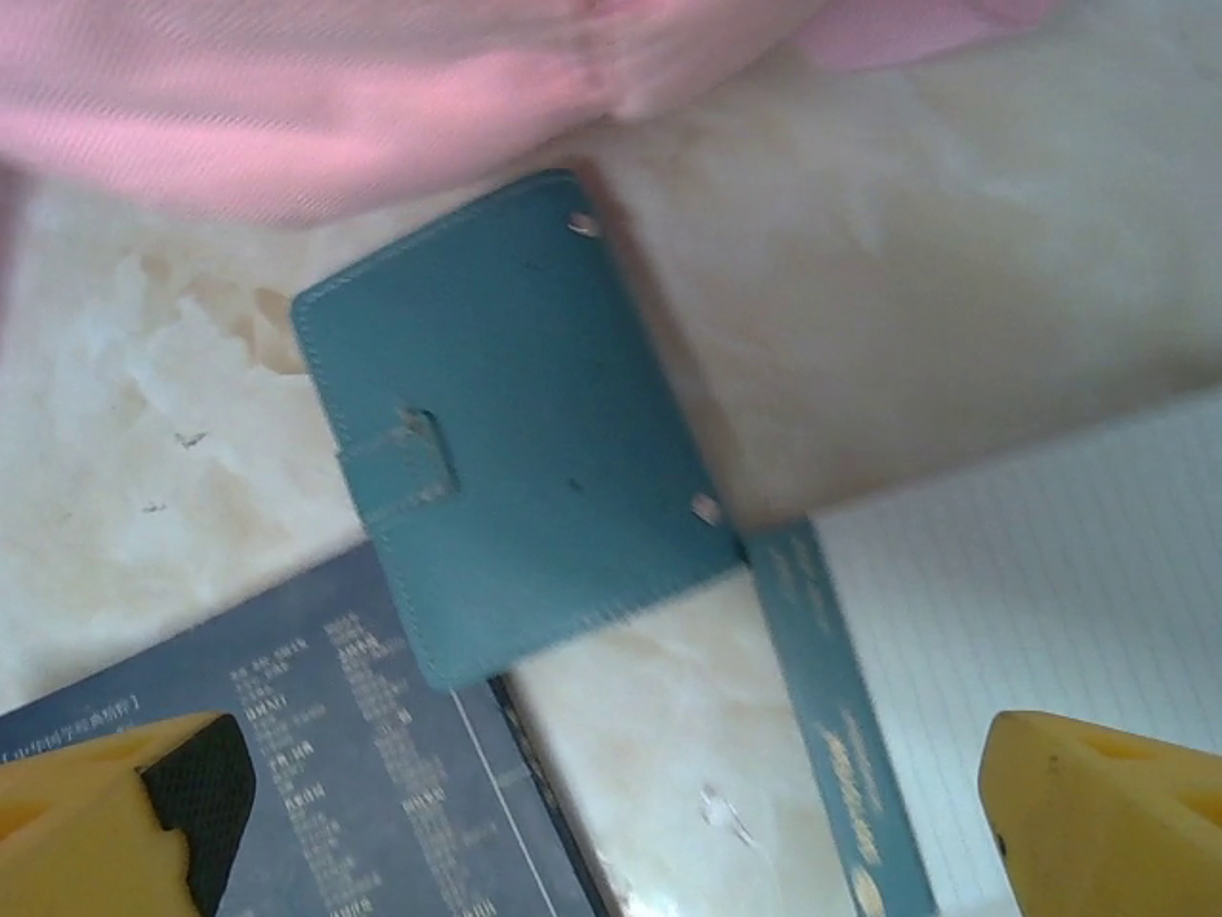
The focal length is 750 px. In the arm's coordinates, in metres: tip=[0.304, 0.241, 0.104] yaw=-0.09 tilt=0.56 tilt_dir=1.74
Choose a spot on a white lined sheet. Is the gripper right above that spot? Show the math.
White lined sheet: at (1053, 574)
Where the gripper would land: (672, 643)
Gap right in the image ≈ 0.085 m
Gap up in the image ≈ 0.017 m
Image right, in the arm's axes = (cos(yaw), sin(yaw)) = (cos(-0.09), sin(-0.09)) = (0.996, -0.090)
Image up, in the arm's axes = (-sin(yaw), cos(yaw)) = (0.090, 0.996)
Move = gap right * image right + gap up * image up = 0.085 * (0.996, -0.090) + 0.017 * (0.090, 0.996) = (0.086, 0.009) m
Target = tip + move = (0.304, 0.241) + (0.086, 0.009) = (0.390, 0.250) m
Length of the move = sqrt(0.086^2 + 0.009^2) = 0.086 m
Lined up (within 0.02 m)? 0.086 >= 0.02, so no
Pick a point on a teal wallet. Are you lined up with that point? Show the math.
Teal wallet: at (516, 419)
Where the gripper would land: (672, 643)
Gap right in the image ≈ -0.034 m
Gap up in the image ≈ 0.053 m
Image right, in the arm's axes = (cos(yaw), sin(yaw)) = (cos(-0.09), sin(-0.09)) = (0.996, -0.090)
Image up, in the arm's axes = (-sin(yaw), cos(yaw)) = (0.090, 0.996)
Move = gap right * image right + gap up * image up = -0.034 * (0.996, -0.090) + 0.053 * (0.090, 0.996) = (-0.029, 0.056) m
Target = tip + move = (0.304, 0.241) + (-0.029, 0.056) = (0.275, 0.297) m
Length of the move = sqrt((-0.029)^2 + 0.056^2) = 0.063 m
Lined up (within 0.02 m)? 0.063 >= 0.02, so no
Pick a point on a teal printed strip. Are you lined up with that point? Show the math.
Teal printed strip: at (821, 726)
Where the gripper would land: (672, 643)
Gap right in the image ≈ 0.035 m
Gap up in the image ≈ -0.017 m
Image right, in the arm's axes = (cos(yaw), sin(yaw)) = (cos(-0.09), sin(-0.09)) = (0.996, -0.090)
Image up, in the arm's axes = (-sin(yaw), cos(yaw)) = (0.090, 0.996)
Move = gap right * image right + gap up * image up = 0.035 * (0.996, -0.090) + (-0.017) * (0.090, 0.996) = (0.033, -0.020) m
Target = tip + move = (0.304, 0.241) + (0.033, -0.020) = (0.337, 0.221) m
Length of the move = sqrt(0.033^2 + (-0.020)^2) = 0.039 m
Lined up (within 0.02 m)? 0.039 >= 0.02, so no
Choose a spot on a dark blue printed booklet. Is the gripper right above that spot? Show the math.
Dark blue printed booklet: at (287, 786)
Where the gripper would land: (672, 643)
Gap right in the image ≈ -0.095 m
Gap up in the image ≈ -0.036 m
Image right, in the arm's axes = (cos(yaw), sin(yaw)) = (cos(-0.09), sin(-0.09)) = (0.996, -0.090)
Image up, in the arm's axes = (-sin(yaw), cos(yaw)) = (0.090, 0.996)
Move = gap right * image right + gap up * image up = -0.095 * (0.996, -0.090) + (-0.036) * (0.090, 0.996) = (-0.098, -0.027) m
Target = tip + move = (0.304, 0.241) + (-0.098, -0.027) = (0.206, 0.214) m
Length of the move = sqrt((-0.098)^2 + (-0.027)^2) = 0.102 m
Lined up (within 0.02 m)? 0.102 >= 0.02, so no
